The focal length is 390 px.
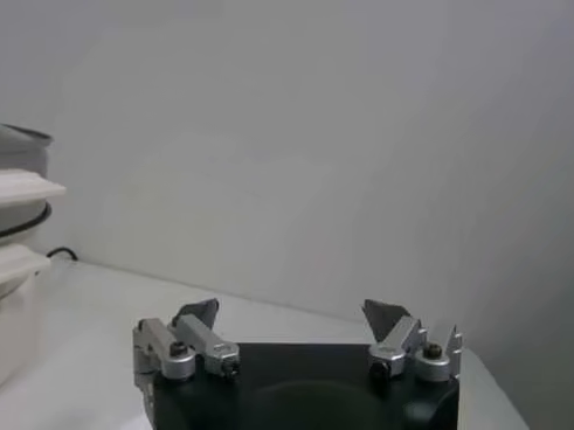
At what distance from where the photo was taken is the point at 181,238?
601mm

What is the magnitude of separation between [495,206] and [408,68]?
0.714ft

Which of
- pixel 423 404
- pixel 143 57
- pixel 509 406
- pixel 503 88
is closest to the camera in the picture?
pixel 423 404

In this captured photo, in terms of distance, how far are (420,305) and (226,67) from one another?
44.6 cm

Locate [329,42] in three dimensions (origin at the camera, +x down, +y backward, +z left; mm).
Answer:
(-231, -523, -56)

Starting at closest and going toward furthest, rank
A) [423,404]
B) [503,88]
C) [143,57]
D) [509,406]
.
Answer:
1. [423,404]
2. [509,406]
3. [503,88]
4. [143,57]

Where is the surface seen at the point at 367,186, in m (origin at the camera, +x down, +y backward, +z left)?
(-0.040, -0.548, -0.112)

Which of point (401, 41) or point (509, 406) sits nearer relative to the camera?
point (509, 406)

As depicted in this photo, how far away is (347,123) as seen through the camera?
1.761 feet

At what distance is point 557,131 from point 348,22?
301 mm

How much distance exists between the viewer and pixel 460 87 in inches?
20.03

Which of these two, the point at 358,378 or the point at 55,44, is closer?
the point at 358,378

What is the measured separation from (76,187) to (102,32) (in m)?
0.24

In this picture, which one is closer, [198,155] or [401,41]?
[401,41]

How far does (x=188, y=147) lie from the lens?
1.896 ft

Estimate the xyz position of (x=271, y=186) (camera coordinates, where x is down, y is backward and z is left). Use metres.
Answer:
(-0.042, -0.567, 0.023)

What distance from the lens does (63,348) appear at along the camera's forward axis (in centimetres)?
40.1

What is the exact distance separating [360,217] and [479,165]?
0.17 meters

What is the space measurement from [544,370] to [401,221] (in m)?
0.30

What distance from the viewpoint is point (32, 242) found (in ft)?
1.08

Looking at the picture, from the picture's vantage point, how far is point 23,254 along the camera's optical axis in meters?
0.29

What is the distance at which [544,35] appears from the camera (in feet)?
1.59

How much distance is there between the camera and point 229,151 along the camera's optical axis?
569mm
